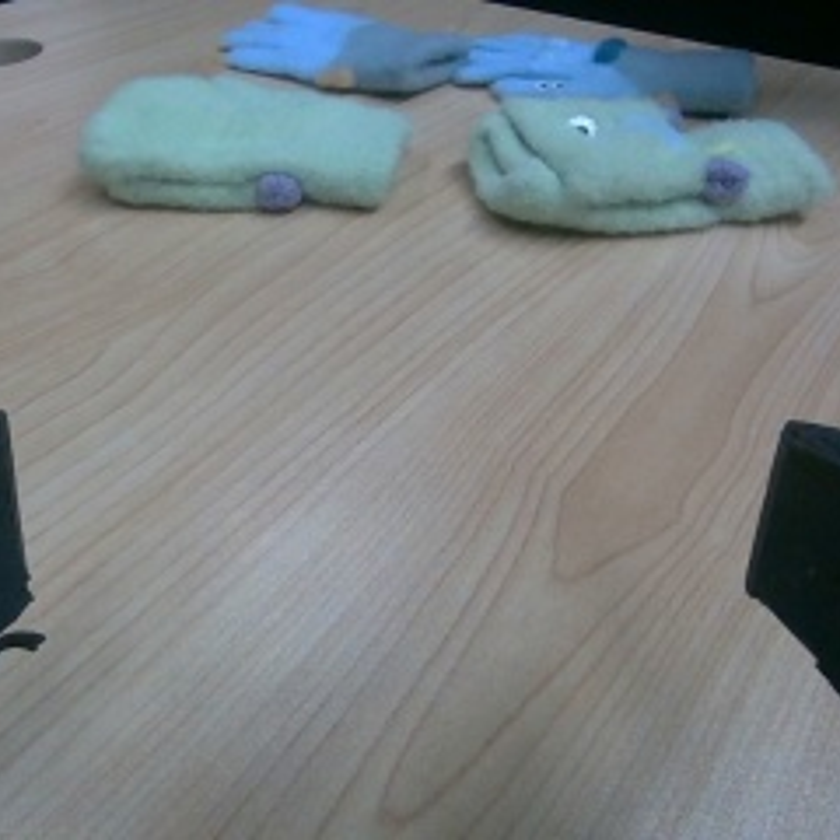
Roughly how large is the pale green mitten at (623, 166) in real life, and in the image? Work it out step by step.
Real size ≈ 12.0 cm
Edges: (470, 166), (824, 166)
Size in pixels = 824 − 470 = 354 px
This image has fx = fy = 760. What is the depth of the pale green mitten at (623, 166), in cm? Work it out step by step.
Depth = focal length × real size ÷ size in pixels = 760 × 12.0 ÷ 354 = 25.8 cm
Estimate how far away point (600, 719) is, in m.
0.13
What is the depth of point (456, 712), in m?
0.13
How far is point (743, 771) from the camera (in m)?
0.12
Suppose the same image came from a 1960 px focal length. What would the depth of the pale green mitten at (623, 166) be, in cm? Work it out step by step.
Depth = focal length × real size ÷ size in pixels = 1960 × 12.0 ÷ 354 = 66.4 cm
